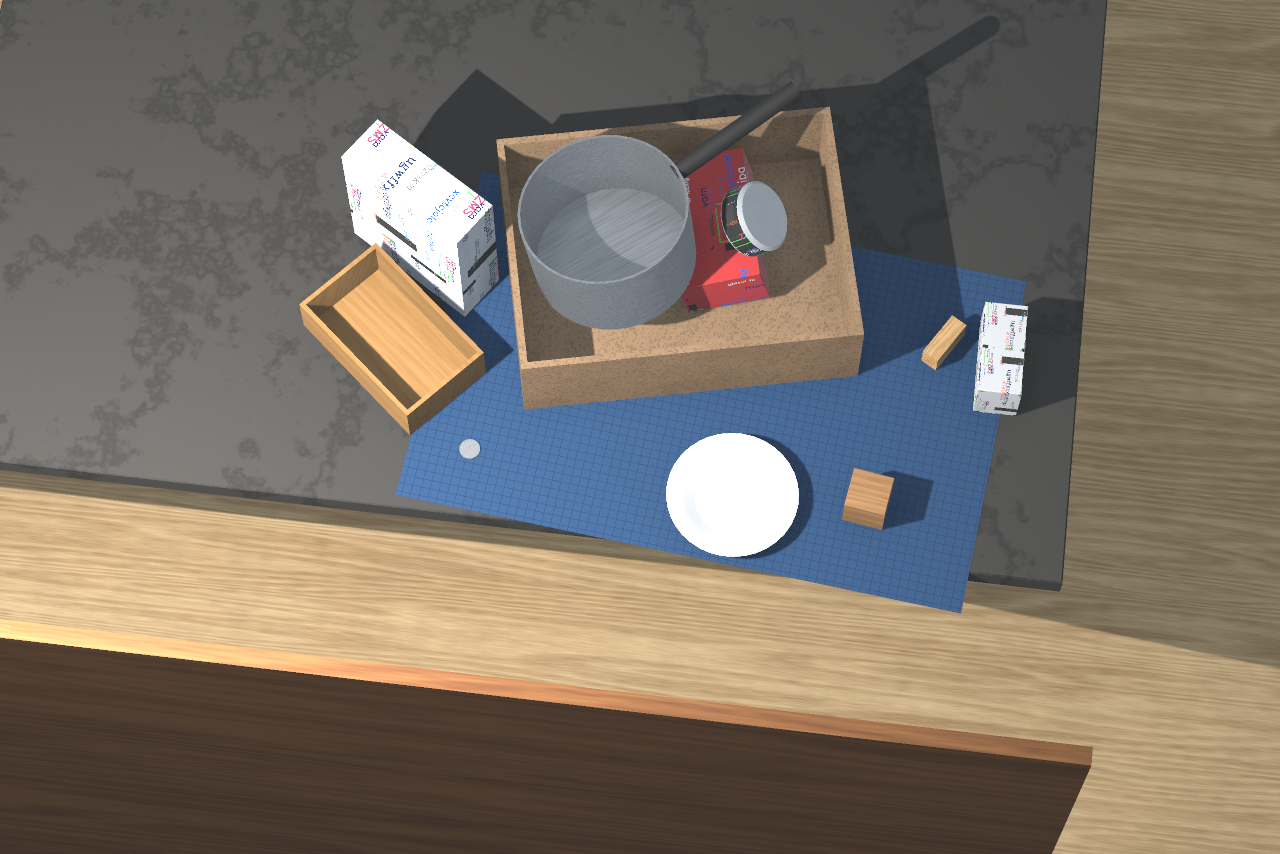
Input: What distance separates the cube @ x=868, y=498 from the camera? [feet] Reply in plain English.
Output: The image puts the cube @ x=868, y=498 at a depth of 12.6 feet.
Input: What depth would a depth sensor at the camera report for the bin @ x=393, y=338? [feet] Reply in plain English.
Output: The range from the camera to the bin @ x=393, y=338 is 13.0 feet.
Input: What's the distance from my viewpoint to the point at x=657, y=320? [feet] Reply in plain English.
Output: The depth at the point at x=657, y=320 is 13.1 feet.
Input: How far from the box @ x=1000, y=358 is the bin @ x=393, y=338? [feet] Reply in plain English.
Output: Taking depth into account, the bin @ x=393, y=338 and the box @ x=1000, y=358 are 2.4 feet apart.
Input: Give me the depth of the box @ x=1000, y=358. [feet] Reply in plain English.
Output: The depth at the box @ x=1000, y=358 is 12.8 feet.
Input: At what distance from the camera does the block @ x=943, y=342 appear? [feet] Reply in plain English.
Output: Judging by eye, the block @ x=943, y=342 is 12.9 feet from the camera.
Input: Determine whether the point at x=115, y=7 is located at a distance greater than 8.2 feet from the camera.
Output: yes
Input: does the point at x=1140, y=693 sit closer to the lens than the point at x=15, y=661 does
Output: no
